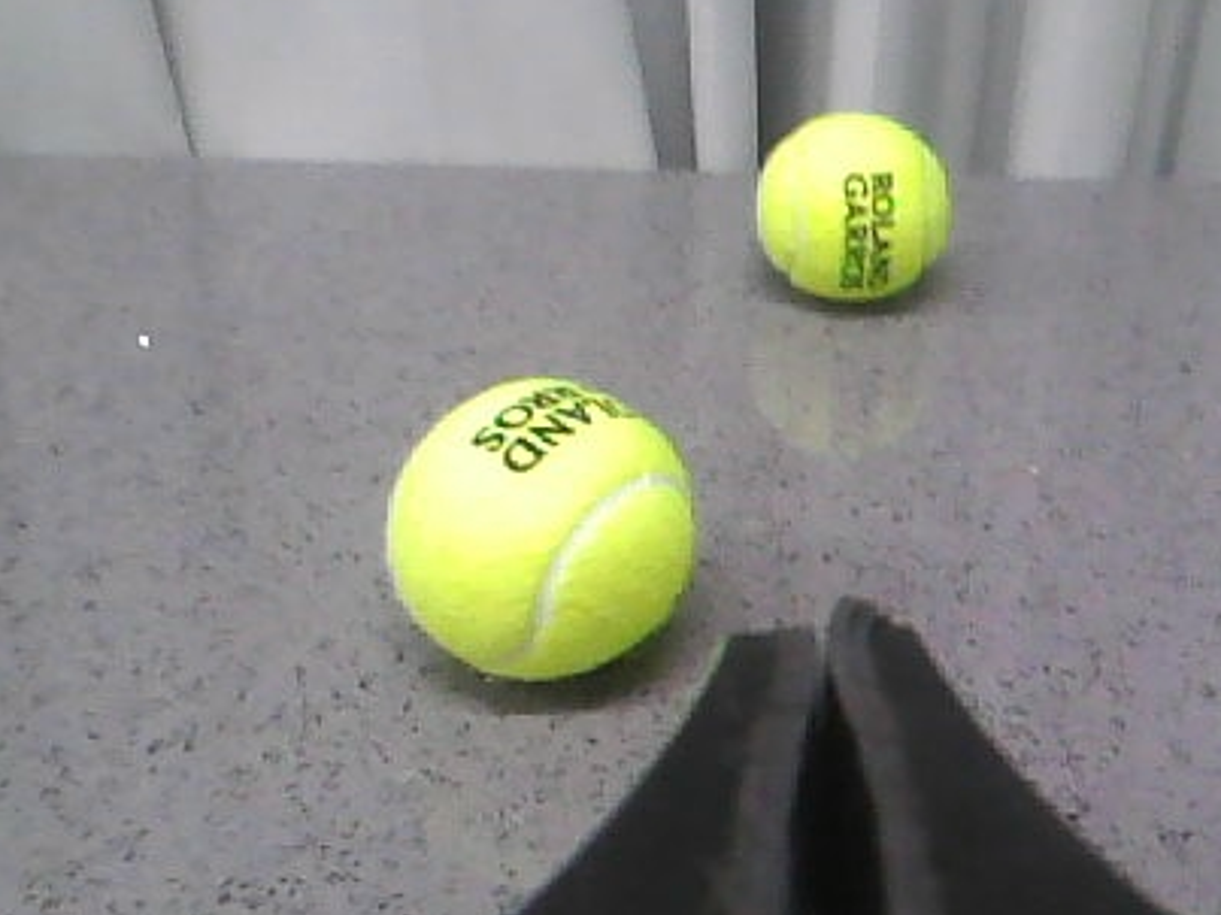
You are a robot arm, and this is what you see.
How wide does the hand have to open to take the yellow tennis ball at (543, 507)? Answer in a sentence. A gripper closing on the yellow tennis ball at (543, 507) needs an opening of about 0.066 m.
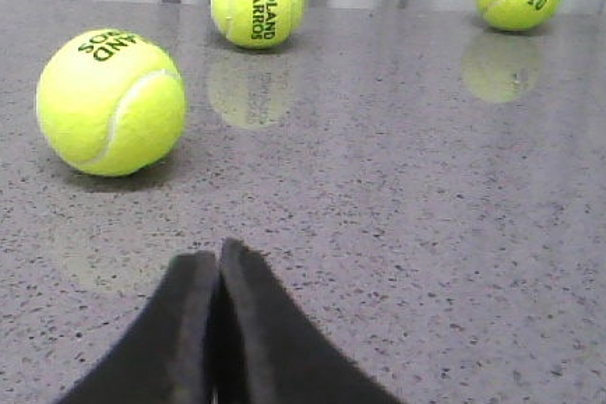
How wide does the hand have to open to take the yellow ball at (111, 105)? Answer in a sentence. A gripper closing on the yellow ball at (111, 105) needs an opening of about 0.066 m.
